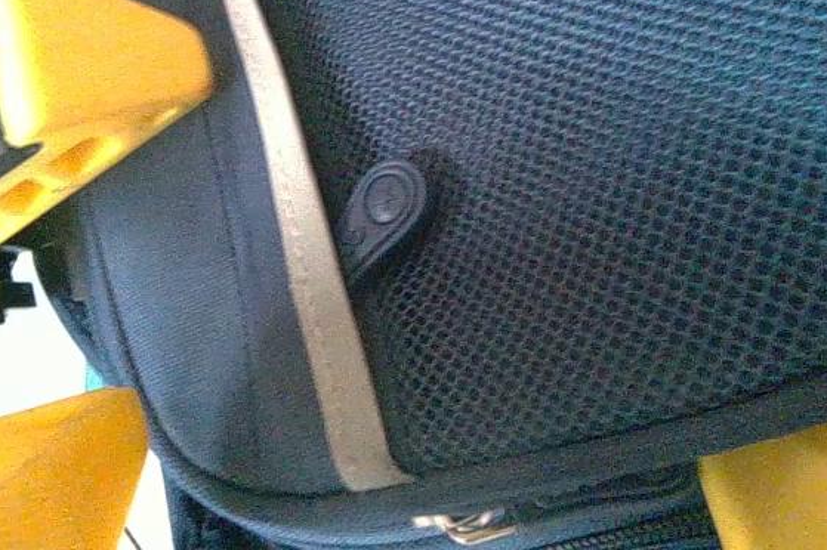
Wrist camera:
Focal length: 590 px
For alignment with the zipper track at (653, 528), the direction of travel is right.
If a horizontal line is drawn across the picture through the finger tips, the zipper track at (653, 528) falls below it.
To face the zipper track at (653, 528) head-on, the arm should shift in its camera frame down.
